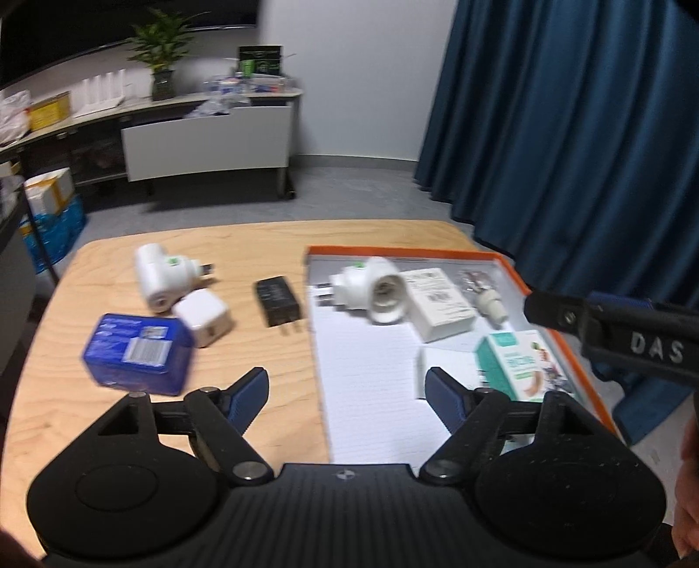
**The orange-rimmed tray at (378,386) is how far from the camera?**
25.3 centimetres.

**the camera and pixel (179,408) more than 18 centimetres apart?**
No.

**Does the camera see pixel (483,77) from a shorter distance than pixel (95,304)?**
No.

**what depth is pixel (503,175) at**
103.9 centimetres.

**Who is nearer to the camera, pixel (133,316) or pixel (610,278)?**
Pixel (133,316).

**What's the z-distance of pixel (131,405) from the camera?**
8.0 centimetres.

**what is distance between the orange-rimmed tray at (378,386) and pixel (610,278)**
90.0 centimetres.

